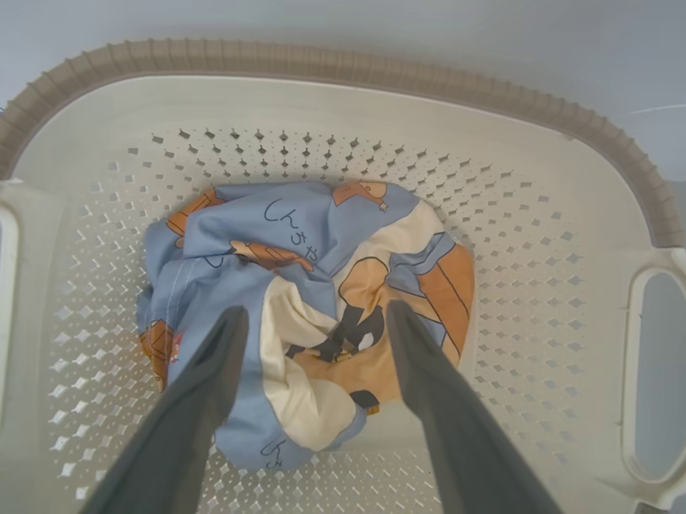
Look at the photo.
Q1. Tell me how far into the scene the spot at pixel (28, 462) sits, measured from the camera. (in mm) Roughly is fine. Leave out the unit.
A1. 133

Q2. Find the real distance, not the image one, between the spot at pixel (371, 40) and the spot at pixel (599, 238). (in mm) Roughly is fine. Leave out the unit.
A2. 142

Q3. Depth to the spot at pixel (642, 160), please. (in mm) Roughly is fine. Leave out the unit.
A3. 147

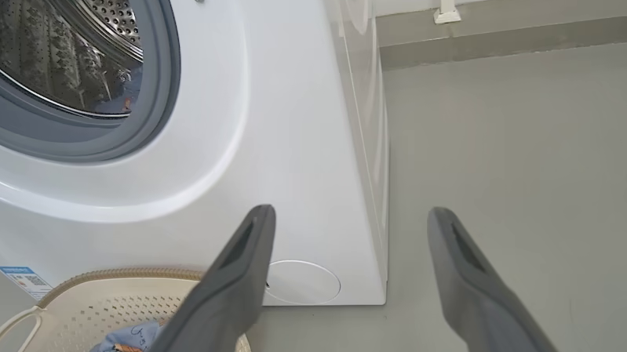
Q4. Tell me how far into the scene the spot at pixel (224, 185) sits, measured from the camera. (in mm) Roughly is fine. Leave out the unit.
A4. 394

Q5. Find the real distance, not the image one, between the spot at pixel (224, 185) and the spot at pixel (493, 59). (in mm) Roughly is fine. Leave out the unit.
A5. 825

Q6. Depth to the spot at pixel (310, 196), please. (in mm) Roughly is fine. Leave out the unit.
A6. 388

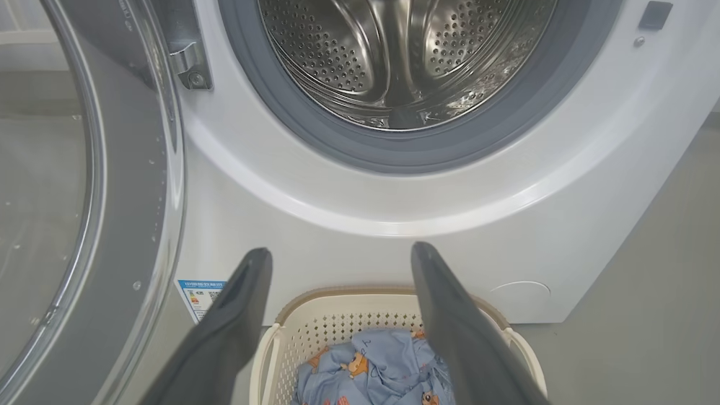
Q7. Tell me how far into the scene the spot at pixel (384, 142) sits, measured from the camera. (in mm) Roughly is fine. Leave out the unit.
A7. 375

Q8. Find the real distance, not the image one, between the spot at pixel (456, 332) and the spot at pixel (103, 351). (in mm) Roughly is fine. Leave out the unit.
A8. 193

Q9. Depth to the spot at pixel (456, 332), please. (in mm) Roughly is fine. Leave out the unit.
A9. 74

